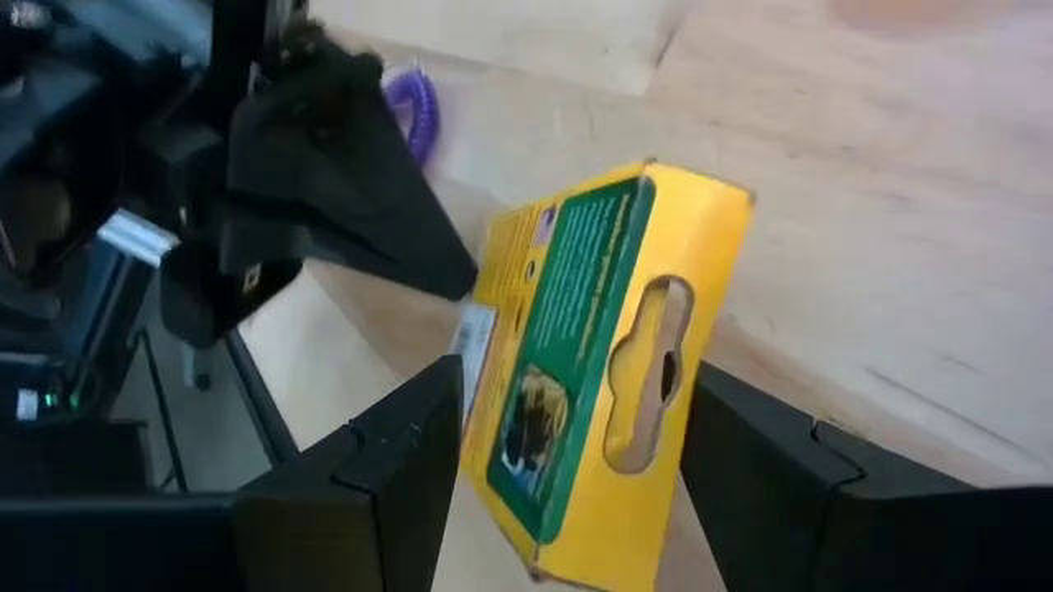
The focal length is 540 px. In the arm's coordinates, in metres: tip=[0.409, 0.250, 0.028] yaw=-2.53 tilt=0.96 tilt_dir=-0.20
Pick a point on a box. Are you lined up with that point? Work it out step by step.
Box: at (589, 314)
Spot straight below the gripper: (575, 385)
Error right in the picture ≈ 0.015 m
Error up in the picture ≈ 0.010 m
Picture right, in the arm's axes = (cos(yaw), sin(yaw)) = (cos(-2.53), sin(-2.53)) = (-0.819, -0.574)
Picture up, in the arm's axes = (-sin(yaw), cos(yaw)) = (0.574, -0.819)
Move = error right × picture right + error up × picture up = 0.015 × (-0.819, -0.574) + 0.010 × (0.574, -0.819) = (-0.007, -0.017) m
Goal = tip + move = (0.409, 0.250) + (-0.007, -0.017) = (0.402, 0.233) m
Length of the move = √((-0.007)² + (-0.017)²) = 0.018 m
Lined up (within 0.02 m)? 0.018 < 0.02, so yes
